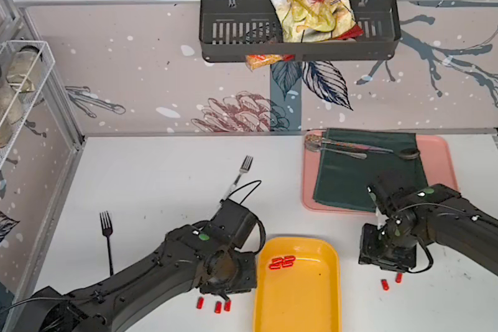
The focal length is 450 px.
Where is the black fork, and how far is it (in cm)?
(105, 217), 105.1 cm
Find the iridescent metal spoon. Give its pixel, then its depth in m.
(317, 144), 1.202 m
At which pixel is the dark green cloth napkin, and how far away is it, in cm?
(355, 183), 111.9 cm
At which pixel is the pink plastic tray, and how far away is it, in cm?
(437, 153), 117.9 cm
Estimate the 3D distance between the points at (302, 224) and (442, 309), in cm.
35.0
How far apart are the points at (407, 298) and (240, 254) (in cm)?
37.6
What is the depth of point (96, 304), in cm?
48.1
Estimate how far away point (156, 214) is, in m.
1.07
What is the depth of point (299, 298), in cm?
92.6
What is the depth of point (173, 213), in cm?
106.7
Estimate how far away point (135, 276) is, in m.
0.53
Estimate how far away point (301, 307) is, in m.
0.91
